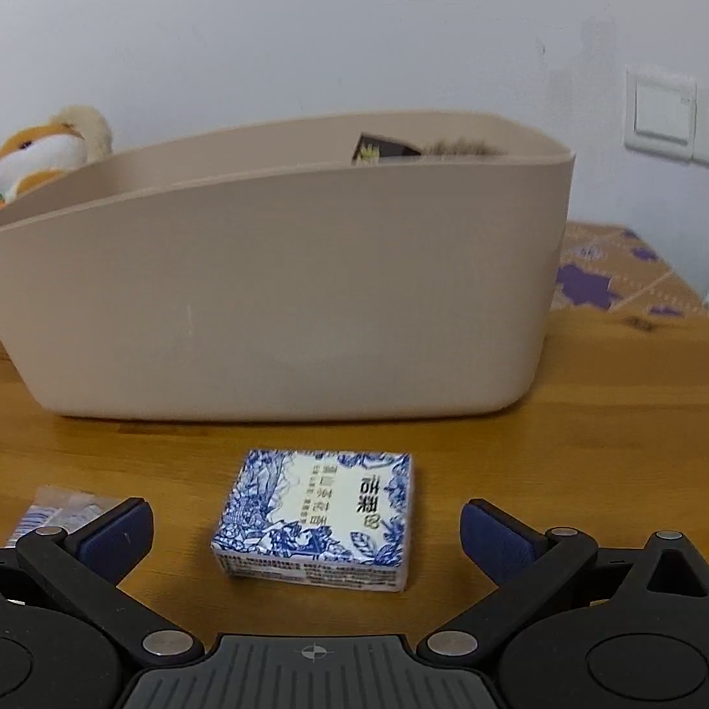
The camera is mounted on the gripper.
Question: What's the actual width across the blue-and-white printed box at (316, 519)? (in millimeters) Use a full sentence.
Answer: The true width of the blue-and-white printed box at (316, 519) is 64 mm.

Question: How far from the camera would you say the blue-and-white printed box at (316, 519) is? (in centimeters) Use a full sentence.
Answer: From the lens, the blue-and-white printed box at (316, 519) is about 15.4 cm away.

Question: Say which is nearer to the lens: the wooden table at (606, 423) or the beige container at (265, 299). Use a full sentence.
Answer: Checking the wooden table at (606, 423) against the beige container at (265, 299), the one with less depth is the beige container.

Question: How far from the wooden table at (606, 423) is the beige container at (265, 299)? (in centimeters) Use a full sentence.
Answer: The Euclidean distance from the beige container at (265, 299) to the wooden table at (606, 423) measures 16.7 cm.

